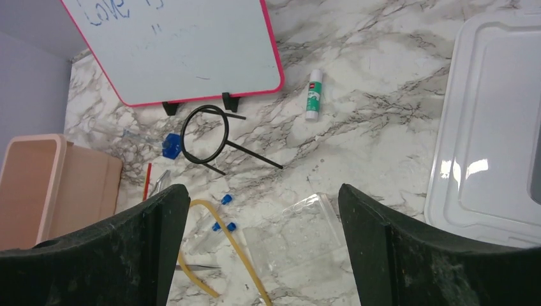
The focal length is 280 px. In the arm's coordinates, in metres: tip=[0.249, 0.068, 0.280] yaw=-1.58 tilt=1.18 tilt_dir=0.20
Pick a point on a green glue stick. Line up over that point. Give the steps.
Green glue stick: at (316, 76)
Going straight down, the gripper lands at: (357, 211)
Gap right in the picture ≈ -0.041 m
Gap up in the picture ≈ 0.207 m
Picture right, in the arm's axes = (cos(yaw), sin(yaw)) = (cos(-1.58), sin(-1.58)) = (-0.009, -1.000)
Picture up, in the arm's axes = (-sin(yaw), cos(yaw)) = (1.000, -0.009)
Move = gap right · picture right + gap up · picture up = -0.041 · (-0.009, -1.000) + 0.207 · (1.000, -0.009) = (0.207, 0.039) m
New position = tip + move = (0.249, 0.068) + (0.207, 0.039) = (0.456, 0.107) m
Length of the move = √(0.207² + 0.039²) = 0.211 m
Lined up before moving (within 0.02 m)? 0.211 ≥ 0.02, so no
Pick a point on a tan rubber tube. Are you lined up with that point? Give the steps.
Tan rubber tube: at (198, 202)
Going straight down, the gripper lands at: (357, 211)
Gap right in the picture ≈ -0.276 m
Gap up in the picture ≈ 0.022 m
Picture right, in the arm's axes = (cos(yaw), sin(yaw)) = (cos(-1.58), sin(-1.58)) = (-0.009, -1.000)
Picture up, in the arm's axes = (-sin(yaw), cos(yaw)) = (1.000, -0.009)
Move = gap right · picture right + gap up · picture up = -0.276 · (-0.009, -1.000) + 0.022 · (1.000, -0.009) = (0.024, 0.276) m
New position = tip + move = (0.249, 0.068) + (0.024, 0.276) = (0.273, 0.344) m
Length of the move = √(0.024² + 0.276²) = 0.277 m
Lined up (within 0.02 m)? 0.277 ≥ 0.02, so no
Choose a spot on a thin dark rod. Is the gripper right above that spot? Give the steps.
Thin dark rod: at (267, 160)
Going straight down, the gripper lands at: (357, 211)
Gap right in the picture ≈ -0.126 m
Gap up in the picture ≈ 0.080 m
Picture right, in the arm's axes = (cos(yaw), sin(yaw)) = (cos(-1.58), sin(-1.58)) = (-0.009, -1.000)
Picture up, in the arm's axes = (-sin(yaw), cos(yaw)) = (1.000, -0.009)
Move = gap right · picture right + gap up · picture up = -0.126 · (-0.009, -1.000) + 0.080 · (1.000, -0.009) = (0.081, 0.125) m
New position = tip + move = (0.249, 0.068) + (0.081, 0.125) = (0.330, 0.193) m
Length of the move = √(0.081² + 0.125²) = 0.149 m
Lined up (within 0.02 m)? 0.149 ≥ 0.02, so no
